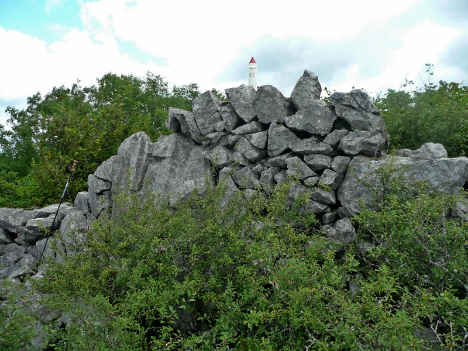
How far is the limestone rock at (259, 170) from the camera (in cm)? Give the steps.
Edge pixels: (251, 170), (267, 167)
Physical size ≈ 18.7 cm
Size in pixels = √((267 - 251)² + (170 - 167)²) = 16 px
Focal length ≈ 380 px
Depth = focal length · physical size / size in pixels = 380 · 18.7 / 16 = 444.1 cm
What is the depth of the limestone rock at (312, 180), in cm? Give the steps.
Edge pixels: (303, 182), (319, 179)
Physical size ≈ 19.1 cm
Size in pixels = √((319 - 303)² + (182 - 179)²) = 16 px
Depth = focal length · physical size / size in pixels = 380 · 19.1 / 16 = 453.6 cm
